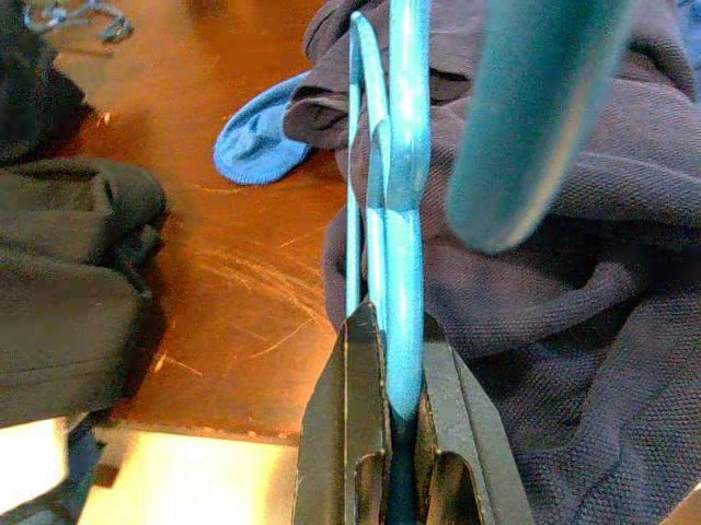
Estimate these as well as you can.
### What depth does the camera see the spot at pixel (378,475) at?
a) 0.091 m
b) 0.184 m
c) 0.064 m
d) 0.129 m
c)

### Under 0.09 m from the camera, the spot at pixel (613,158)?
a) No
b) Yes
a)

